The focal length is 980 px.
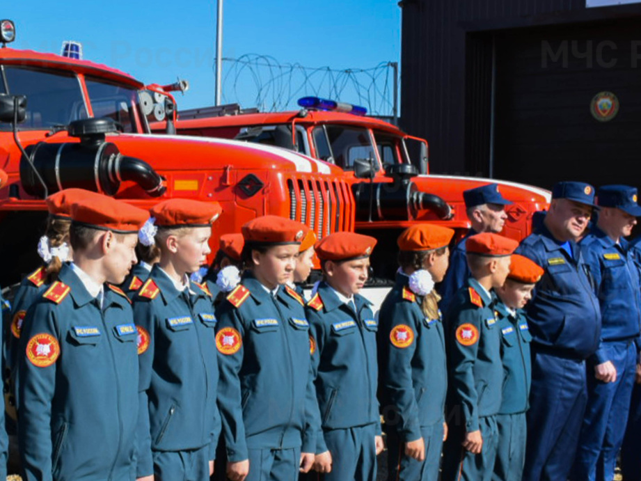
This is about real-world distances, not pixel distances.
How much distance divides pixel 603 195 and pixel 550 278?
100cm

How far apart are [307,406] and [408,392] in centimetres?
63

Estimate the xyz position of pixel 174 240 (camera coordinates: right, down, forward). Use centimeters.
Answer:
(-56, 0, 374)

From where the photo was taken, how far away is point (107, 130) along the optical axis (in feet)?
21.3

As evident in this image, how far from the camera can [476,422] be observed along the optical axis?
480 cm

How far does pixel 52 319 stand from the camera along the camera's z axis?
3162 millimetres

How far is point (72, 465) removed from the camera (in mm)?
3133

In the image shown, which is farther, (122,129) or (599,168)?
(599,168)

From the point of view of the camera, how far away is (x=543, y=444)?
18.4 ft

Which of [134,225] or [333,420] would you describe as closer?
[134,225]

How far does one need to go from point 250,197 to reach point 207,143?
1.87 feet

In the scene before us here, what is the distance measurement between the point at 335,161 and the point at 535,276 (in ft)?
13.9

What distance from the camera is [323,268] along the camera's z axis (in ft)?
15.0

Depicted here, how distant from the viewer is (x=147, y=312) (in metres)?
3.62

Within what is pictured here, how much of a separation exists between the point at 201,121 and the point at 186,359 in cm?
638

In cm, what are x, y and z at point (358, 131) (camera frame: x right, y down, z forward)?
(36, -106, 967)

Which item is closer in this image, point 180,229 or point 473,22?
point 180,229

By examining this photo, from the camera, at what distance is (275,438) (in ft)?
13.0

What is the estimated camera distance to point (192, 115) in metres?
10.8

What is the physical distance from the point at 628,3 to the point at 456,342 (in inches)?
404

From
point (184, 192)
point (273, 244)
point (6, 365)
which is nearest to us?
point (273, 244)

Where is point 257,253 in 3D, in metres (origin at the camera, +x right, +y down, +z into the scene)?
(-0.27, 0.05, 4.19)

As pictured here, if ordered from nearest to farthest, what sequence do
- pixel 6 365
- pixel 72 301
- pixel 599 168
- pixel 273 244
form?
pixel 72 301
pixel 273 244
pixel 6 365
pixel 599 168
